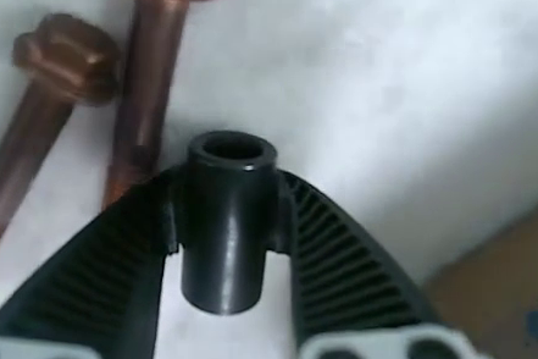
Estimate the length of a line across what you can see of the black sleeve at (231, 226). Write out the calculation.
Actual size ~ 3.9 cm
Edges: (222, 315), (241, 132)
Size in pixels = sqrt((241 - 222)**2 + (315 - 132)**2) = 184 px
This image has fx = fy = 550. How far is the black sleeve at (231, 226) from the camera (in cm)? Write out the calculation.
Distance = focal length * actual size / size in pixels = 550 * 3.9 / 184 = 11.7 cm
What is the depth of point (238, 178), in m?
0.11
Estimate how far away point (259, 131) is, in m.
0.12
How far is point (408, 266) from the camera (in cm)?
13.8
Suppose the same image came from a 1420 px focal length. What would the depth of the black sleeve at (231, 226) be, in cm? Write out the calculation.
Distance = focal length * actual size / size in pixels = 1420 * 3.9 / 184 = 30.1 cm
